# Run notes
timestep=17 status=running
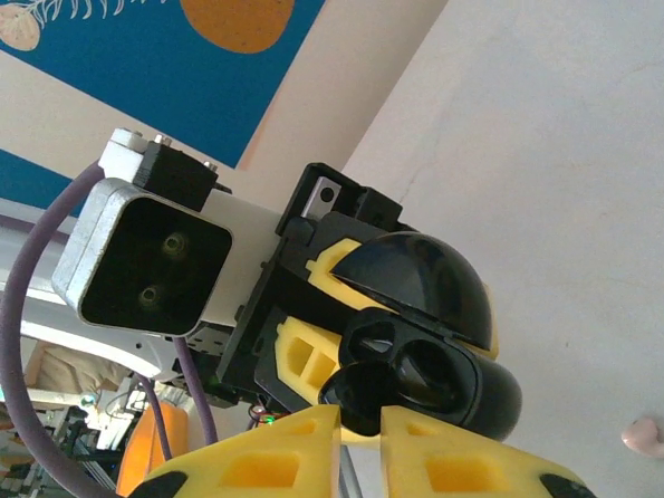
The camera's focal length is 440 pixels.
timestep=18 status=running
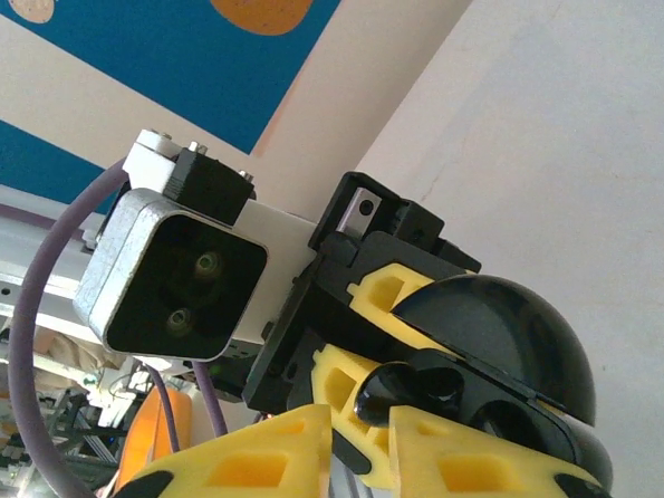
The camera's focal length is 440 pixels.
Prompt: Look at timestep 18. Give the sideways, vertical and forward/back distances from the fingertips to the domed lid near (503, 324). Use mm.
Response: 25 millimeters right, 29 millimeters up and 4 millimeters back.

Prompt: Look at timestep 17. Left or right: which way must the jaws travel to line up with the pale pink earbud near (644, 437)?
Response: Should be right.

